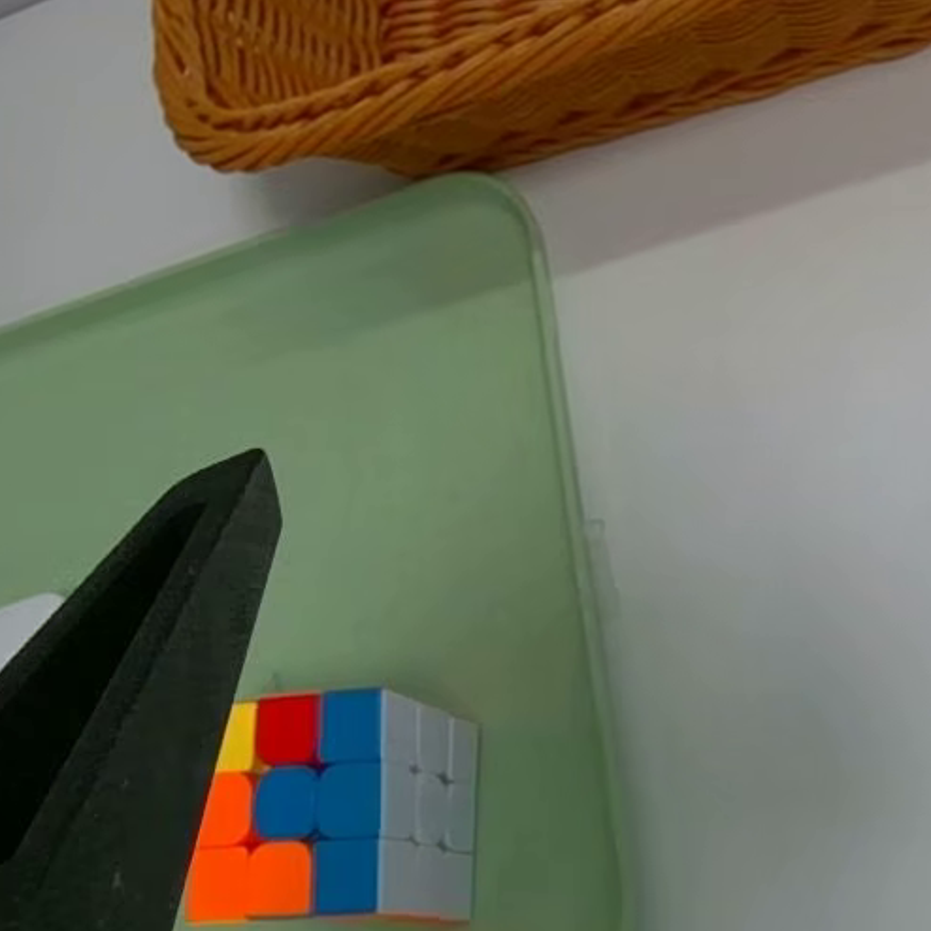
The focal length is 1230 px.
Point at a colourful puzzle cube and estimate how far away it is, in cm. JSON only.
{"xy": [342, 809], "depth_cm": 30.1}
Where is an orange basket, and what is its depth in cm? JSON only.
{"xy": [391, 78], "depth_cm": 32.3}
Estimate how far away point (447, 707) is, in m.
0.361
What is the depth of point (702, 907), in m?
0.323
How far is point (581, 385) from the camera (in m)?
0.379
